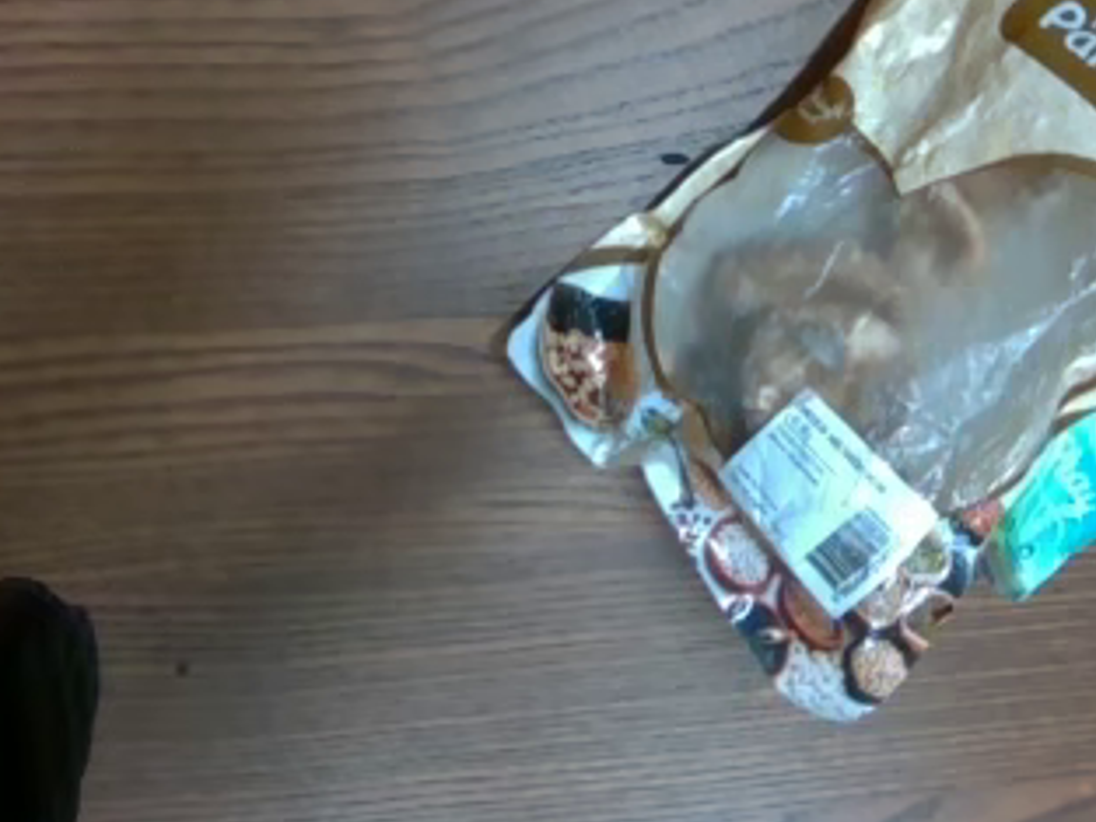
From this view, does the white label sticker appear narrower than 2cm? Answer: no
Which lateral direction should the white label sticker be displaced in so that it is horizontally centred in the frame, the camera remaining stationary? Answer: left
